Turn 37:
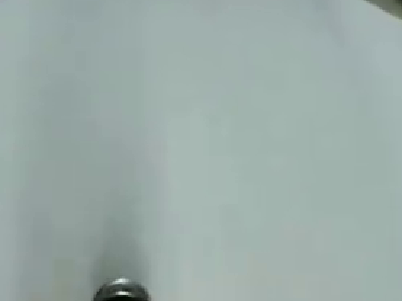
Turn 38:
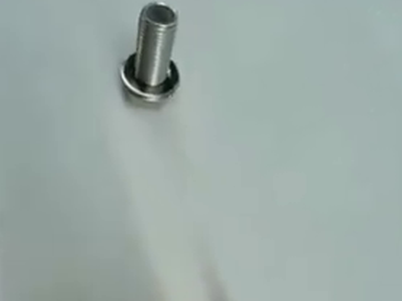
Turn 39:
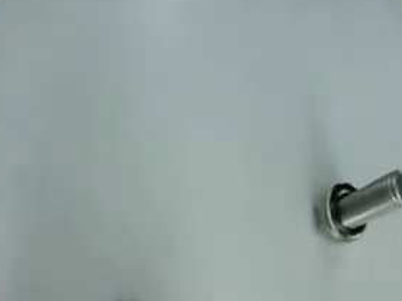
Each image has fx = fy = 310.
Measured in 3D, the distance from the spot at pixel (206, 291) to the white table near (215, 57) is 0.156 m.
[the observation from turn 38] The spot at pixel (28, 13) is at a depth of 0.204 m.
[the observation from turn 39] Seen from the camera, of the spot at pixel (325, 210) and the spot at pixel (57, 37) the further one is the spot at pixel (57, 37).
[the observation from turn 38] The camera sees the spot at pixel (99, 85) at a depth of 0.190 m.
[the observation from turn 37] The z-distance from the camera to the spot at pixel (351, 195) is 0.253 m.
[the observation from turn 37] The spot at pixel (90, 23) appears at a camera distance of 0.241 m.
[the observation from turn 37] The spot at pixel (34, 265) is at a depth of 0.159 m.
